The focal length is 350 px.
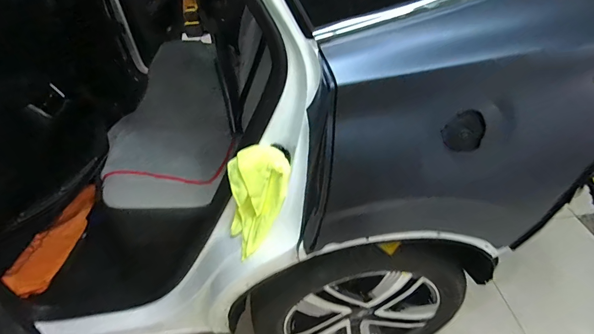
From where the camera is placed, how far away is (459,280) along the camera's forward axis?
1.148 metres

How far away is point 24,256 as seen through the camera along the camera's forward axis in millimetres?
1316

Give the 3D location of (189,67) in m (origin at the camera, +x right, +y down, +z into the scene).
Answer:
(-0.528, -0.490, 1.713)

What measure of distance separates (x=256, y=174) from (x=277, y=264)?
234 mm

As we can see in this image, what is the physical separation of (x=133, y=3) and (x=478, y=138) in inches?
97.64

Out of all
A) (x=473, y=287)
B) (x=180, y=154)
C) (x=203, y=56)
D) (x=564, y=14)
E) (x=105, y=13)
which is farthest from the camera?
(x=105, y=13)

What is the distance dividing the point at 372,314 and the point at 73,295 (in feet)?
3.618

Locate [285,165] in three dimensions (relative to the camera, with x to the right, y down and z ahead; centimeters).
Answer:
(-2.6, -0.3, 76.7)

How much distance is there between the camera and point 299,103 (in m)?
0.743

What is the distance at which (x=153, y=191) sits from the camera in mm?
1087

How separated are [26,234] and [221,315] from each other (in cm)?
89.6

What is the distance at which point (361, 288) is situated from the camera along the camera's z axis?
1.110 meters

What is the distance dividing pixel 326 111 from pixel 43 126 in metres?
1.394

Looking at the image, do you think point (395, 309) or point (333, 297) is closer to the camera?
point (333, 297)

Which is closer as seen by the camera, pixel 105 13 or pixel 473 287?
pixel 473 287

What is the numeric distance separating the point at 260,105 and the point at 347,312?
75.3 cm

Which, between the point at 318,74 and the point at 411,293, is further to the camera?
the point at 411,293

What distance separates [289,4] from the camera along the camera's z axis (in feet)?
2.093

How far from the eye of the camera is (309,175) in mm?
739

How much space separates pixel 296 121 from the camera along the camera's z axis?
0.764 meters

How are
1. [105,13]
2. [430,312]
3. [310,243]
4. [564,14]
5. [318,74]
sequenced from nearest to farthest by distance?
[318,74]
[310,243]
[564,14]
[430,312]
[105,13]

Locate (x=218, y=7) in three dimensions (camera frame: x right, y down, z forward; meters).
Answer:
(-0.592, -1.202, 2.623)

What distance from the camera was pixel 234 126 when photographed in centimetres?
143.4
